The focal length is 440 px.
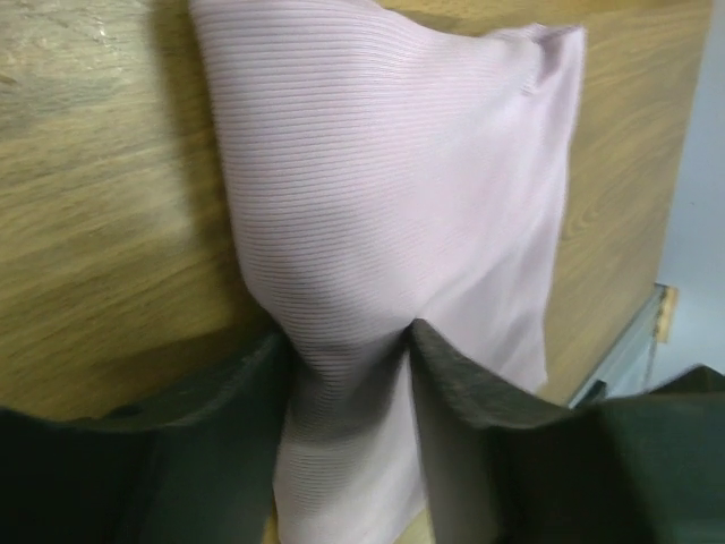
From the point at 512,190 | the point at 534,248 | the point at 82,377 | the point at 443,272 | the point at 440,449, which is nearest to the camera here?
the point at 440,449

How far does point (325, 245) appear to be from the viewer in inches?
5.03

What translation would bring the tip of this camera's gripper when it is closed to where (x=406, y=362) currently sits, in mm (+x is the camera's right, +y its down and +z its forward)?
(21, 16, 21)

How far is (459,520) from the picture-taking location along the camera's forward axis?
0.076 m

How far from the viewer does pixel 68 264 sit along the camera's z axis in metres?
0.102

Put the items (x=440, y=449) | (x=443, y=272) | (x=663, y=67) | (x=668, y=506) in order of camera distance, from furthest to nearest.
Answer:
1. (x=663, y=67)
2. (x=443, y=272)
3. (x=440, y=449)
4. (x=668, y=506)

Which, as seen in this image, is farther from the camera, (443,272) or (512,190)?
(512,190)

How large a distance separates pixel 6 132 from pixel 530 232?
0.223m

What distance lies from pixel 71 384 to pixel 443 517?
0.309 feet

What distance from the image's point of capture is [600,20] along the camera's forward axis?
0.265m

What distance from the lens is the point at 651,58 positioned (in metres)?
0.344

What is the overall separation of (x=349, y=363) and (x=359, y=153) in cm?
6.6

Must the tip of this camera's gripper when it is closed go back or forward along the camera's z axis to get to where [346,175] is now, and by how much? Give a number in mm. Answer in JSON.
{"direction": "back", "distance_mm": 23}

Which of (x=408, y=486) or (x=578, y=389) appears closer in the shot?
(x=408, y=486)

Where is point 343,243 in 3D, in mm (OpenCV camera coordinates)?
(-6, -10, 131)

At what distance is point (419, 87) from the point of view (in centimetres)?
14.5

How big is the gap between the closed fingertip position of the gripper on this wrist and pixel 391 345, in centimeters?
1.8

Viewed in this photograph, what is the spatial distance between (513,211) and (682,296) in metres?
0.537

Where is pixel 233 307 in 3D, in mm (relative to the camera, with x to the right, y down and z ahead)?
(-41, 9, 137)

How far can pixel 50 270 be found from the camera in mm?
100

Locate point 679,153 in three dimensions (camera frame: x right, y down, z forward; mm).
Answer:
(345, -137, 482)

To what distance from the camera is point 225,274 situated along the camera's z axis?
133mm

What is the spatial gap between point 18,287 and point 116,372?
0.032m

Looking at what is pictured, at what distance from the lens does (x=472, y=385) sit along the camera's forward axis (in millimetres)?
87

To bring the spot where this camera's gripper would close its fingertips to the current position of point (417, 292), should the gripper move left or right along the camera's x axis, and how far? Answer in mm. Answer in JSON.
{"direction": "right", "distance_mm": 25}

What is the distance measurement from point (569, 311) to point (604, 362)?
0.560 feet
